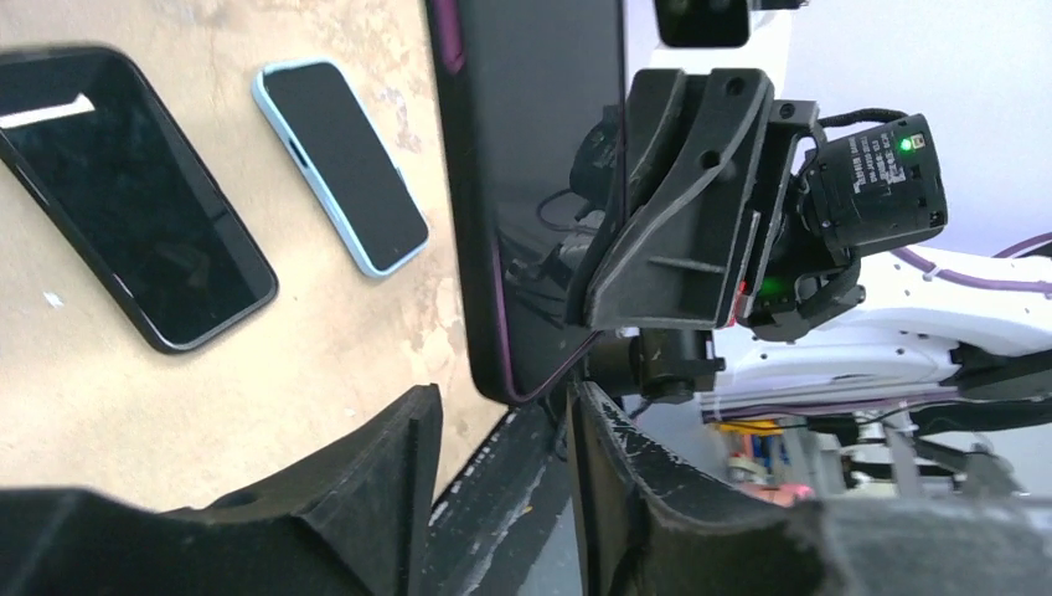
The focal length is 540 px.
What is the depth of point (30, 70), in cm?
23.8
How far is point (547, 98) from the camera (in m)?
0.130
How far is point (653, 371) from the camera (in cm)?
51.5
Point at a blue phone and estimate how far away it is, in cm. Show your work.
Location: (304, 93)
Opposite edges: (284, 62), (407, 260)
Span in the image = √((407 − 284)² + (260 − 62)²) = 233 px
True span ≈ 15.4 cm
Distance = focal length × true span / span in the image = 540 × 15.4 / 233 = 35.7 cm
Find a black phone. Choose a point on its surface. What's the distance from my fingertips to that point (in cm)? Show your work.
Where the fingertips would meet: pixel (506, 393), depth ≈ 14.8 cm
Black phone: pixel (99, 155), depth ≈ 25.2 cm
Ahead = object depth − fingertip depth = 25.2 − 14.8 = 10.4 cm
Right of the fingertips ≈ -20.0 cm
Down from the fingertips ≈ -9.5 cm
Distance = √(ahead² + right² + down²) = √(10.4² + (-20.0)² + (-9.5)²) = 24.5 cm
